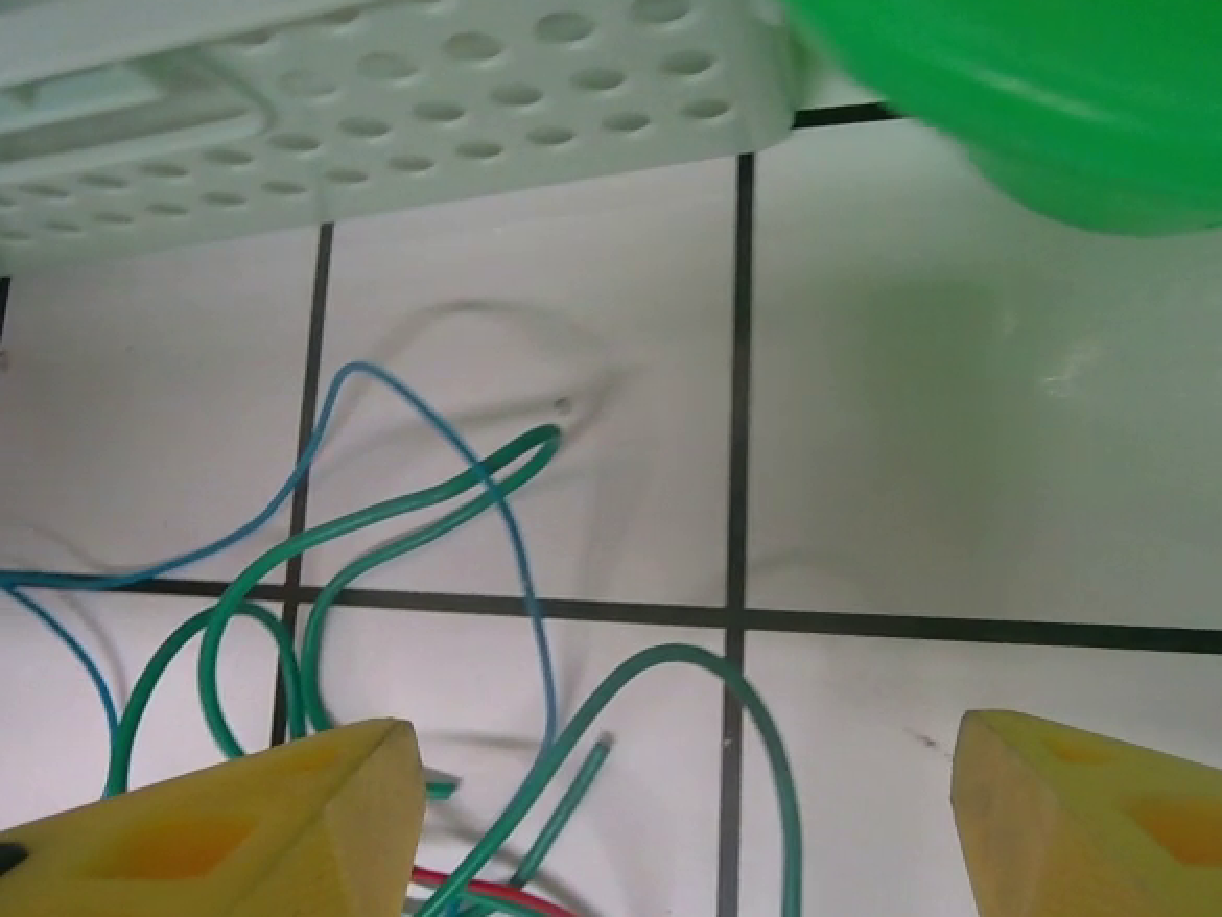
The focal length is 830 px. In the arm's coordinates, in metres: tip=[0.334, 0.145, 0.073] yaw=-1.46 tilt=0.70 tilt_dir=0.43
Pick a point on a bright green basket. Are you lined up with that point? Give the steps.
Bright green basket: at (1139, 88)
Going straight down, the gripper lands at: (771, 703)
Offset right in the image ≈ 0.044 m
Offset up in the image ≈ 0.051 m
Image right, in the arm's axes = (cos(yaw), sin(yaw)) = (cos(-1.46), sin(-1.46)) = (0.111, -0.994)
Image up, in the arm's axes = (-sin(yaw), cos(yaw)) = (0.994, 0.111)
Move = offset right × image right + offset up × image up = 0.044 × (0.111, -0.994) + 0.051 × (0.994, 0.111) = (0.056, -0.038) m
Target = tip + move = (0.334, 0.145) + (0.056, -0.038) = (0.390, 0.107) m
Distance to move = √(0.056² + (-0.038)²) = 0.068 m
Lined up (within 0.02 m)? 0.068 ≥ 0.02, so no
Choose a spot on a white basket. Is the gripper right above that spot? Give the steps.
White basket: at (220, 90)
Going straight down, the gripper lands at: (771, 703)
Offset right in the image ≈ -0.073 m
Offset up in the image ≈ 0.098 m
Image right, in the arm's axes = (cos(yaw), sin(yaw)) = (cos(-1.46), sin(-1.46)) = (0.111, -0.994)
Image up, in the arm's axes = (-sin(yaw), cos(yaw)) = (0.994, 0.111)
Move = offset right × image right + offset up × image up = -0.073 × (0.111, -0.994) + 0.098 × (0.994, 0.111) = (0.089, 0.083) m
Target = tip + move = (0.334, 0.145) + (0.089, 0.083) = (0.423, 0.228) m
Distance to move = √(0.089² + 0.083²) = 0.122 m
Lined up (within 0.02 m)? 0.122 ≥ 0.02, so no
